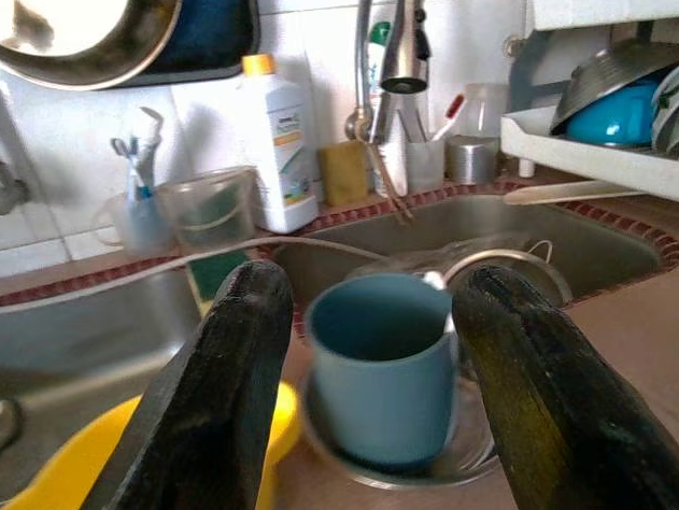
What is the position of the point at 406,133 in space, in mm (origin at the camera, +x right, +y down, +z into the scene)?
(100, -181, 652)

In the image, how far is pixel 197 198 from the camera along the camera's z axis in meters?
0.52

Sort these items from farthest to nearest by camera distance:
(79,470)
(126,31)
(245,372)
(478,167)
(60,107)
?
(478,167) → (60,107) → (126,31) → (79,470) → (245,372)

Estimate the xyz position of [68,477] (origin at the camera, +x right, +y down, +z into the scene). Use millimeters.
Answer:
(-131, 107, 211)

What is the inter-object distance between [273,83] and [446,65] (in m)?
0.32

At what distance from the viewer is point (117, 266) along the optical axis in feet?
1.87

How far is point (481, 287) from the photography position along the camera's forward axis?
0.312 feet

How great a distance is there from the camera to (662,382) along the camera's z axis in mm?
291

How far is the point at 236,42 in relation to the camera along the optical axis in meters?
0.54

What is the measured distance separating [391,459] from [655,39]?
2.501 feet

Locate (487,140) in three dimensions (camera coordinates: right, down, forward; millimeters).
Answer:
(236, -182, 691)

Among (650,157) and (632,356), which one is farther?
(650,157)

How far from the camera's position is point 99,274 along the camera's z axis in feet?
1.84

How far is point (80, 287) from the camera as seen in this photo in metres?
0.55

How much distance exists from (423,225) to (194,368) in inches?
25.41

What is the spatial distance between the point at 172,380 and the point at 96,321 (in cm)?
58.2

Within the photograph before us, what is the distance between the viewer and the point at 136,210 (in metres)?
0.55

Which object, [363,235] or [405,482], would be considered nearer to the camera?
[405,482]

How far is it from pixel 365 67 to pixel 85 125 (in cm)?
37.9

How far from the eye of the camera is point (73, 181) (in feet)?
1.88

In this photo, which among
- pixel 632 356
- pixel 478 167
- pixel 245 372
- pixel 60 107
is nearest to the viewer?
pixel 245 372

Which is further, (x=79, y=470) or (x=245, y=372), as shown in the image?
(x=79, y=470)

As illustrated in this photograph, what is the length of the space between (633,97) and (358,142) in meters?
0.39
